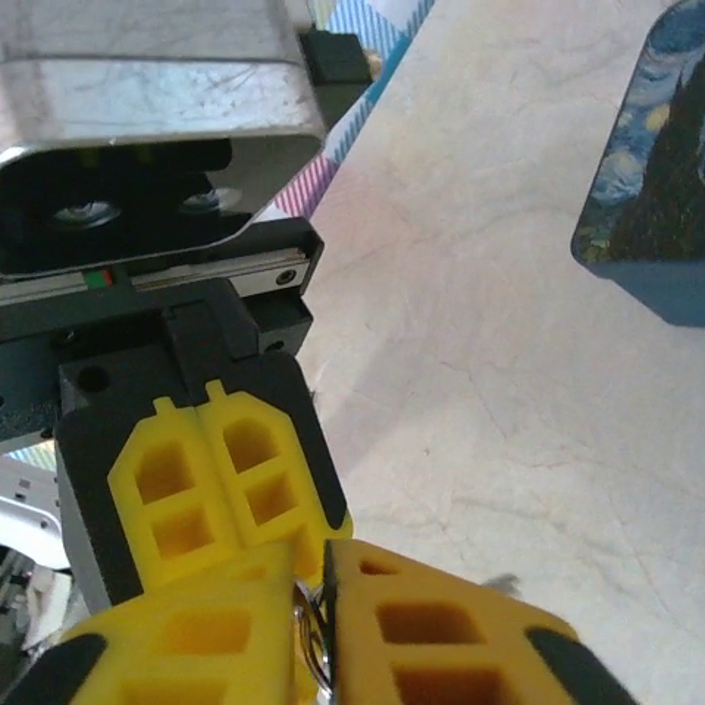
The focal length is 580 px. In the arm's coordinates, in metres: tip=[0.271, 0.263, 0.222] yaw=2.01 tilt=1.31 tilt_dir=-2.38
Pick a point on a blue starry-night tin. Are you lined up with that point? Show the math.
Blue starry-night tin: pixel (701, 176)
Going straight down, the gripper lands: right of the image
Gap right in the image ≈ 0.070 m (measured parallel to the ground, though from here the point appears left of the landing spot)
Gap up in the image ≈ 0.154 m
Image right, in the arm's axes = (cos(yaw), sin(yaw)) = (cos(2.01), sin(2.01)) = (-0.425, 0.905)
Image up, in the arm's axes = (-sin(yaw), cos(yaw)) = (-0.905, -0.425)
Move = gap right * image right + gap up * image up = 0.070 * (-0.425, 0.905) + 0.154 * (-0.905, -0.425) = (-0.169, -0.002) m
Target = tip + move = (0.271, 0.263) + (-0.169, -0.002) = (0.102, 0.261) m
Length of the move = sqrt((-0.169)^2 + (-0.002)^2) = 0.169 m
Lined up (within 0.02 m)? 0.169 >= 0.02, so no
